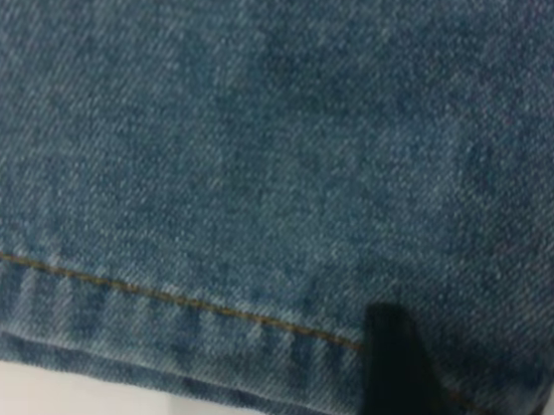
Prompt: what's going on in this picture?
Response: it's a blurry close-up of blue denim with a line of brownish-gold stitching along its edge, lying on a white surface, with a dark gripper finger-like shape at the bottom.

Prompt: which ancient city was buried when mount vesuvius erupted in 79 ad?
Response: pompeii (and herculaneum too)

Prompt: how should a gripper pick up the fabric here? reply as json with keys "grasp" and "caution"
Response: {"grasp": "pinch the stitched edge firmly, since it's thicker and easier to hold", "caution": "lift slowly so the cloth doesn't slip or bunch up"}

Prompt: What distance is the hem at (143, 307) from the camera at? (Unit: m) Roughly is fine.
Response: Around 0.13 m.

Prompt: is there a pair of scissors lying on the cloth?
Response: no, there aren't any scissors on it.

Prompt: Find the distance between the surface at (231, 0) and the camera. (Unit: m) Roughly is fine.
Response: Around 0.11 m.

